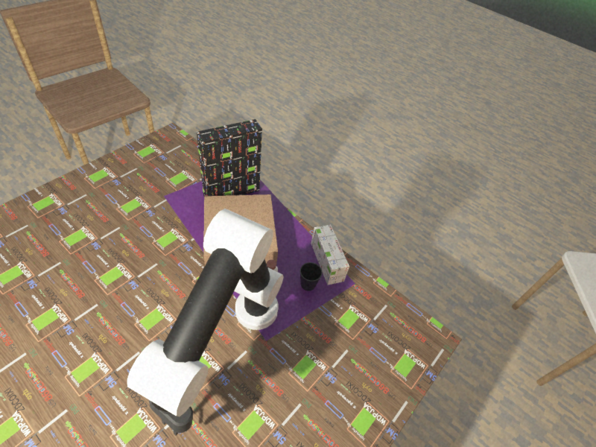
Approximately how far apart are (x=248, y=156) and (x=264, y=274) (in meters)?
0.564

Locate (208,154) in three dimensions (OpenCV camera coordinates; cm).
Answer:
(-29.3, -22.5, 133.3)

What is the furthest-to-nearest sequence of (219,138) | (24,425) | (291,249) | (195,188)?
1. (195,188)
2. (291,249)
3. (219,138)
4. (24,425)

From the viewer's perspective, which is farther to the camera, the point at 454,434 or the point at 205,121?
the point at 205,121

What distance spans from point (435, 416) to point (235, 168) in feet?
4.274

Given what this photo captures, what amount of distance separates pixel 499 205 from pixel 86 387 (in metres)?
2.412

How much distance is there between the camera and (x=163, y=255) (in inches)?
53.22

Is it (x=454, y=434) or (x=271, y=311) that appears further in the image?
(x=454, y=434)

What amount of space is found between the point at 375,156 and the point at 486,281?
1063 mm

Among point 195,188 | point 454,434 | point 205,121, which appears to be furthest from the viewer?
point 205,121

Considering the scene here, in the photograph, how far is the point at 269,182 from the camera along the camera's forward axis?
2.487 meters

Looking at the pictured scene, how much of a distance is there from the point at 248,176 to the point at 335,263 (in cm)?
47.1

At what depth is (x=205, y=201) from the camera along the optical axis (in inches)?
54.95

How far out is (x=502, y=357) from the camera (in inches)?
74.98

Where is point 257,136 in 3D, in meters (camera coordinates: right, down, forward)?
(-0.137, -0.292, 1.375)

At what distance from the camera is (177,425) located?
827 mm

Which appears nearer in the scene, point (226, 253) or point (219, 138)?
point (226, 253)

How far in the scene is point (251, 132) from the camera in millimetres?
1348

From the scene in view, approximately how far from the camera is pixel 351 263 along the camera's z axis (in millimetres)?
1411

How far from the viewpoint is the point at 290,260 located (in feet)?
4.568

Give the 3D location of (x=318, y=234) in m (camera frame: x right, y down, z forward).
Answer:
(0.068, 0.036, 1.360)

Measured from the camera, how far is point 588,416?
177.2cm

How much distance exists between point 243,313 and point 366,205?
1.407 m
